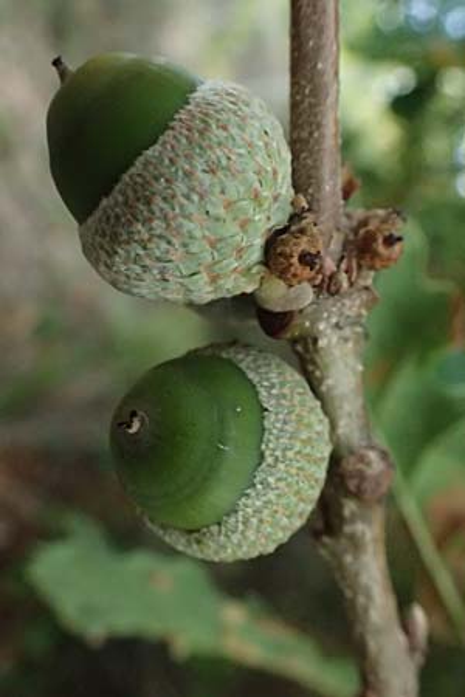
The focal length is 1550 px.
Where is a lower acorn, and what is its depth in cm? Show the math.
Pixel: (222, 451)
Edges: (135, 384), (307, 516)
Size in the image = sqrt((307 - 135)**2 + (516 - 384)**2) = 217 px
Actual size ~ 1.7 cm
Depth = focal length * actual size / size in the image = 1550 * 1.7 / 217 = 12.1 cm
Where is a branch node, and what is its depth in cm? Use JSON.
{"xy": [368, 474], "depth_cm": 13.1}
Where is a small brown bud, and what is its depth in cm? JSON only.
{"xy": [378, 240], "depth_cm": 12.5}
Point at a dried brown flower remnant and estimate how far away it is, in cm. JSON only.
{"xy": [296, 248], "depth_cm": 11.8}
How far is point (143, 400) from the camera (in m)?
0.123
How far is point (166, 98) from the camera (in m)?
0.118
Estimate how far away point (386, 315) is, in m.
0.175
